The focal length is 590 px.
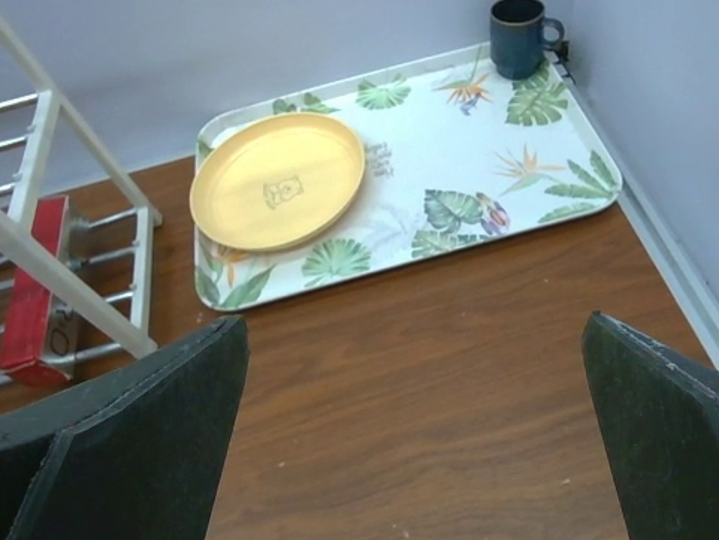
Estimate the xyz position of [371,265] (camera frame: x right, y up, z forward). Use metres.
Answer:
(0.013, 0.005, 0.591)

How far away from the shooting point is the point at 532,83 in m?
0.696

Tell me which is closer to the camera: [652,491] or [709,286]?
[652,491]

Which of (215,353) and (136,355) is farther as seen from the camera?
(136,355)

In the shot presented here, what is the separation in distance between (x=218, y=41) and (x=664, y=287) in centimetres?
55.5

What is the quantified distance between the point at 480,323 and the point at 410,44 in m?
0.392

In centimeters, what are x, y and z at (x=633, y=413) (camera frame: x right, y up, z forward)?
(5.4, -2.9, 11.2)

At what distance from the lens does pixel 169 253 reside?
66.9 cm

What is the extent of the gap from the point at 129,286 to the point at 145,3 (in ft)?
1.001

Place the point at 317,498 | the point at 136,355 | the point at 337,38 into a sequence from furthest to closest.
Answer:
the point at 337,38
the point at 136,355
the point at 317,498

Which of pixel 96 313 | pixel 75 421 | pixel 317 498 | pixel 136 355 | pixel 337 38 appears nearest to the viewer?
pixel 75 421

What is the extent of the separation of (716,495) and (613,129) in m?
0.676

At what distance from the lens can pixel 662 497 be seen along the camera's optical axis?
98 millimetres

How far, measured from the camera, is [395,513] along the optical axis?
0.458 meters

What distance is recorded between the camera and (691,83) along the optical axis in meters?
0.489

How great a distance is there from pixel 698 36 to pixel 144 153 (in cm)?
66.2

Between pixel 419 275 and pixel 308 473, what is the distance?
0.209 m

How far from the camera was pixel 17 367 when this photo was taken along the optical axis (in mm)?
532

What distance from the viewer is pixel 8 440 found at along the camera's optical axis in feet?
0.251

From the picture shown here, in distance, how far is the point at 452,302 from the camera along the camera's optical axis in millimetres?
553

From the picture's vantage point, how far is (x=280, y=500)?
486mm

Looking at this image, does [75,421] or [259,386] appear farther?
[259,386]

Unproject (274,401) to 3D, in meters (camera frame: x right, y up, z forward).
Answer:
(-0.075, -0.117, 0.537)
